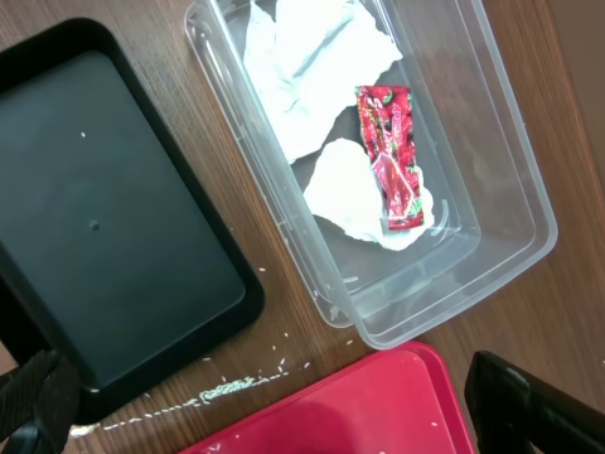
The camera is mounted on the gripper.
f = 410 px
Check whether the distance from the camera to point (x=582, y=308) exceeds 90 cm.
No.

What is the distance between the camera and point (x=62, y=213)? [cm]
Roughly 32.3 cm.

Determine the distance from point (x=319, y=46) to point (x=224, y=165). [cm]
Roughly 13.5 cm.

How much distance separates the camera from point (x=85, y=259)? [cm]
Roughly 33.1 cm.

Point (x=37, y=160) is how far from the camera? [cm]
Roughly 31.5 cm.

